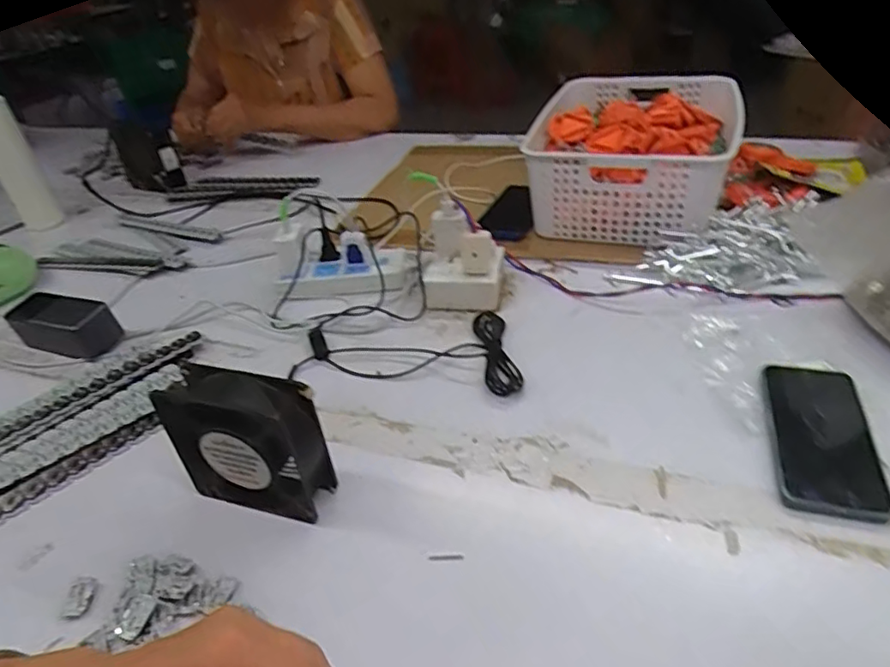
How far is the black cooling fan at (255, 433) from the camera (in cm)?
46.4
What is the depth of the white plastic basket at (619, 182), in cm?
87.3
